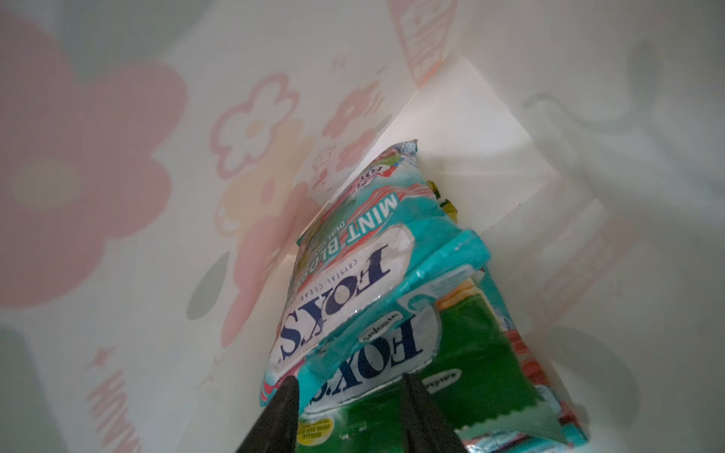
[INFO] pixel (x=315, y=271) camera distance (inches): 5.8
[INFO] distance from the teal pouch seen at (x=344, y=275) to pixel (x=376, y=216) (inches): 1.3
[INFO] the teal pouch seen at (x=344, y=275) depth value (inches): 5.1
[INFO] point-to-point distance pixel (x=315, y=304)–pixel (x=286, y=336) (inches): 0.9
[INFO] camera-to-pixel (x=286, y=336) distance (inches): 5.3
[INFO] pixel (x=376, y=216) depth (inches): 5.3
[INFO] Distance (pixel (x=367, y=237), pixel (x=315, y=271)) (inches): 1.5
